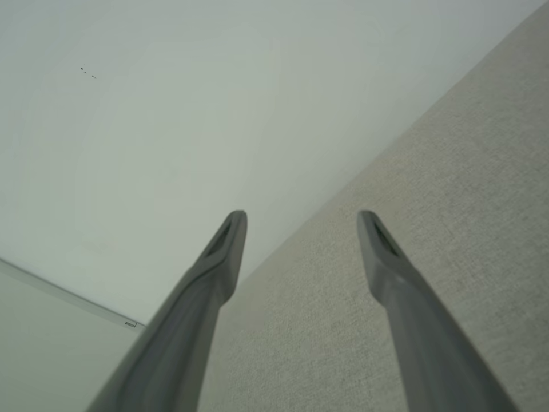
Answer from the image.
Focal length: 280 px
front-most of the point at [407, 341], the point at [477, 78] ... point at [407, 341]
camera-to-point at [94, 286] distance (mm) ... 999
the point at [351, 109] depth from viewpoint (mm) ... 573
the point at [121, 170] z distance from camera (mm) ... 730
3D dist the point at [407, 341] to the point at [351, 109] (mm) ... 577
